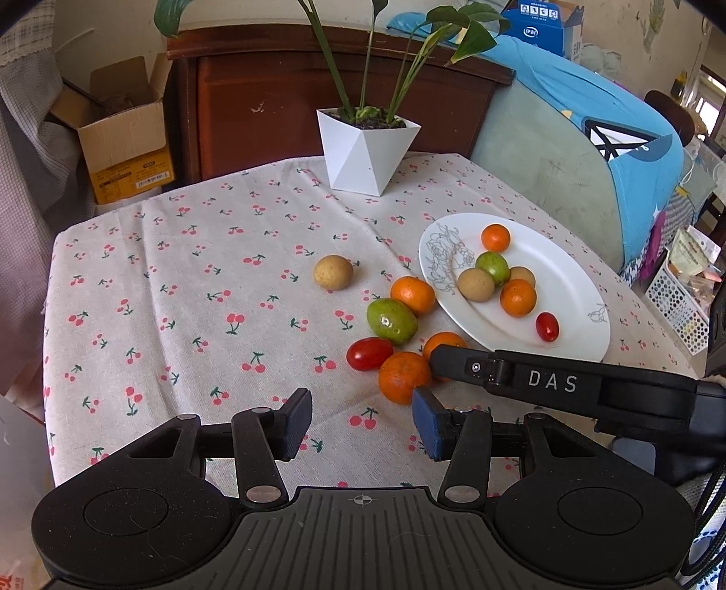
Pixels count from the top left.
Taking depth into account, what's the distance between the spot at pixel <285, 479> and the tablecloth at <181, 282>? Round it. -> 17 cm
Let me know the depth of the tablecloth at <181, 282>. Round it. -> 23 cm
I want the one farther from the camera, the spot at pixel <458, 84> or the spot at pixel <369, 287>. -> the spot at pixel <458, 84>
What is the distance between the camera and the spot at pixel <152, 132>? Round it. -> 34 cm
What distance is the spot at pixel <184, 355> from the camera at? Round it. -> 19 cm
